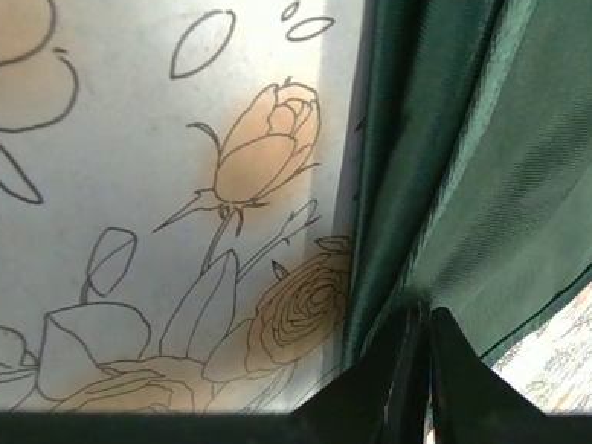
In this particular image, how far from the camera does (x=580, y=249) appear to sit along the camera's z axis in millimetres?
205

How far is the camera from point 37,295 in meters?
0.082

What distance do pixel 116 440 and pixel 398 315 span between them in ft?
0.328

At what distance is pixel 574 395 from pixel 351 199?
337 millimetres

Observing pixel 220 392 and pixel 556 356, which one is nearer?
pixel 220 392

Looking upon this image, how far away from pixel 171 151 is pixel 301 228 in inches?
1.21

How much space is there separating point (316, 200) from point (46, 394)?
45mm

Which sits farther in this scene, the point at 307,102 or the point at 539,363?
the point at 539,363

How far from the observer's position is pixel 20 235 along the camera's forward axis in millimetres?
76

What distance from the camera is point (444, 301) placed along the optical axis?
155 millimetres

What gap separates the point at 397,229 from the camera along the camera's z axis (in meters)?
0.121

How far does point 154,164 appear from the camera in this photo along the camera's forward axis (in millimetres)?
82

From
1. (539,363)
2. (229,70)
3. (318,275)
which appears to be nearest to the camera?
(229,70)

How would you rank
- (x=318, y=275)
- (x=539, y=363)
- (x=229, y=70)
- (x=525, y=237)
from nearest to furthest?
(x=229, y=70), (x=318, y=275), (x=525, y=237), (x=539, y=363)

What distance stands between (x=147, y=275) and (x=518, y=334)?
0.153m

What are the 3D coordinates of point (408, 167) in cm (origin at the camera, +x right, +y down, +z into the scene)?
(1.9, -0.9, 11.2)

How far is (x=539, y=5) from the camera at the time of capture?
11.1 centimetres

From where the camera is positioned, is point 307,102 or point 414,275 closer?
point 307,102

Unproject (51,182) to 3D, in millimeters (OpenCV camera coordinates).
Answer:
(-25, -4, 75)

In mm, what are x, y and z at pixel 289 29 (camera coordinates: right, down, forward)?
(0, -24, 82)

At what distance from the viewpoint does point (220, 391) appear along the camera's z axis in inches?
4.66

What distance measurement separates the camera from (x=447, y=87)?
0.350ft

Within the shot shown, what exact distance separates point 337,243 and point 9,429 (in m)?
0.081
